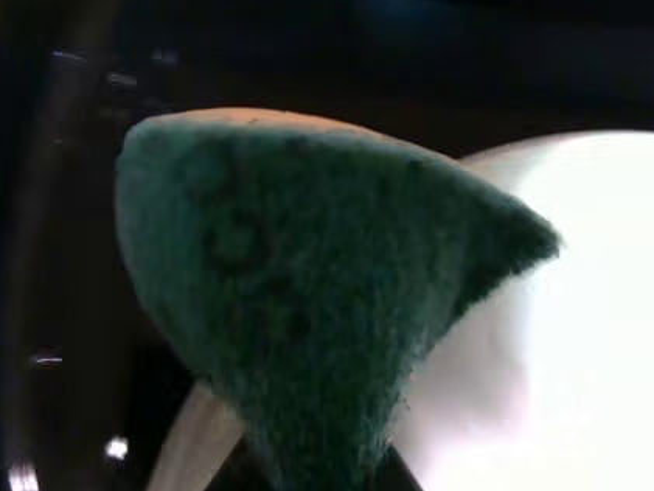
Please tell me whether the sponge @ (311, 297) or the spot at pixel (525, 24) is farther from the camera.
The spot at pixel (525, 24)

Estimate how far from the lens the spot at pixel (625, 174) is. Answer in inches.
~3.8 inches

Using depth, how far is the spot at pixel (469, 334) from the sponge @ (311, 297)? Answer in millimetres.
~52 millimetres

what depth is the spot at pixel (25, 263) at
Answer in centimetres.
~9.8 centimetres

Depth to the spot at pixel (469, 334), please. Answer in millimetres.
~108 millimetres

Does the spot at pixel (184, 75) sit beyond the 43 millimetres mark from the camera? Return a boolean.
True

